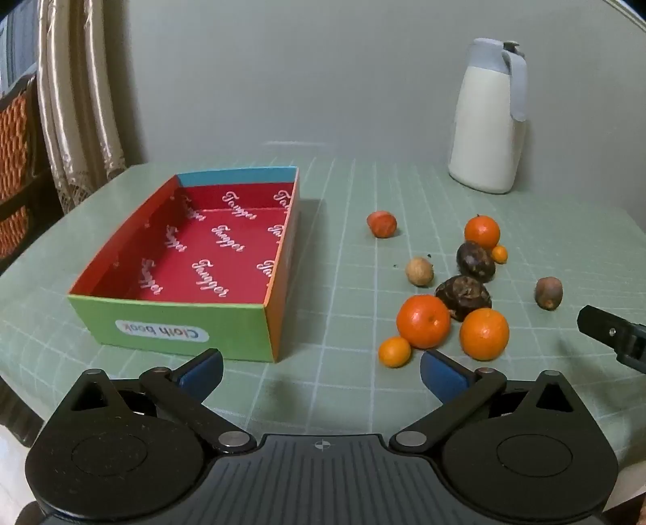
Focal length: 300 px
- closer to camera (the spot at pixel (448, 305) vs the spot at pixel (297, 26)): the spot at pixel (448, 305)
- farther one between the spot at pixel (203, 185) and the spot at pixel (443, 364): the spot at pixel (203, 185)
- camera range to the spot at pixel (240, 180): 361 mm
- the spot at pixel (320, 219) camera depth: 370 mm
